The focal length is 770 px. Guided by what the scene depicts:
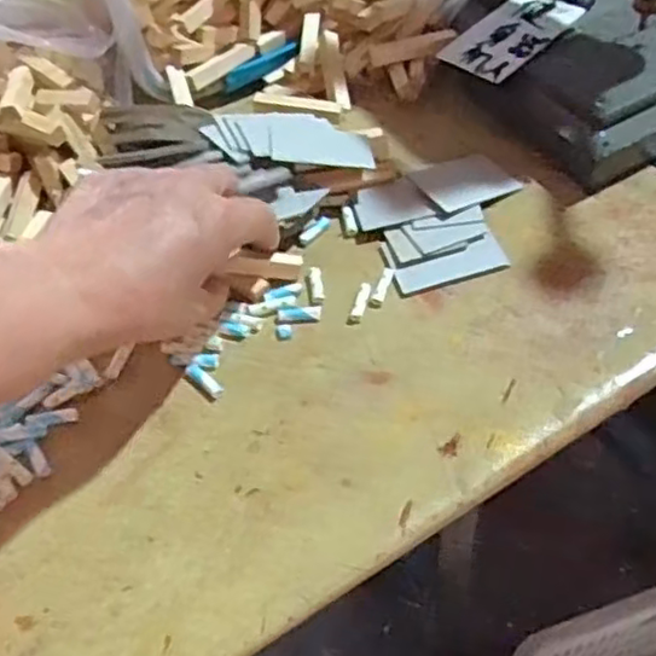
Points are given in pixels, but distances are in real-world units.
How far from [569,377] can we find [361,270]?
12.6cm

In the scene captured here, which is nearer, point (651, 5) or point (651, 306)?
point (651, 306)

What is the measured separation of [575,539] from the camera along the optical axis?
1063 millimetres

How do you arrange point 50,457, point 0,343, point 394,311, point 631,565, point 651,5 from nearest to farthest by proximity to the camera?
point 0,343 < point 50,457 < point 394,311 < point 651,5 < point 631,565

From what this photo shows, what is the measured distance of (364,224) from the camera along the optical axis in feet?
1.459

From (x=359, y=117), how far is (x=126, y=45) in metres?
0.159

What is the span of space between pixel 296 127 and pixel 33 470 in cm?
24.7

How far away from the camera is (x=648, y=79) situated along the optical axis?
0.460 metres

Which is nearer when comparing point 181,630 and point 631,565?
point 181,630

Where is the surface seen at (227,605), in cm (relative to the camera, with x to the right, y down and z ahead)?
(-4.1, 11.4, 31.7)

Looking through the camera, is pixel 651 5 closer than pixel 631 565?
Yes

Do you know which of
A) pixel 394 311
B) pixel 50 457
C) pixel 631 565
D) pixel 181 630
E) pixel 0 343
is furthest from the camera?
pixel 631 565

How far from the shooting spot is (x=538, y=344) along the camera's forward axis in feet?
1.275

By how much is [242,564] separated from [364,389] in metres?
0.104

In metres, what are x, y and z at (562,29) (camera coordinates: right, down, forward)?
(0.151, -0.192, 0.494)

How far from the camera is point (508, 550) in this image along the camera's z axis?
1.091 metres

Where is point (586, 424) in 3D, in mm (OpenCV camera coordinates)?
(121, 45, 360)

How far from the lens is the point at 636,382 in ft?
1.210

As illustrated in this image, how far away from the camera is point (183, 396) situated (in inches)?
15.25

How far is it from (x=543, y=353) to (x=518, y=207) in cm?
10.4

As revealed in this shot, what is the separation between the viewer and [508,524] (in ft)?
3.585

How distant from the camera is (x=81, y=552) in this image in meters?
0.336

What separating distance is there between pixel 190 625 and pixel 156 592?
0.069ft
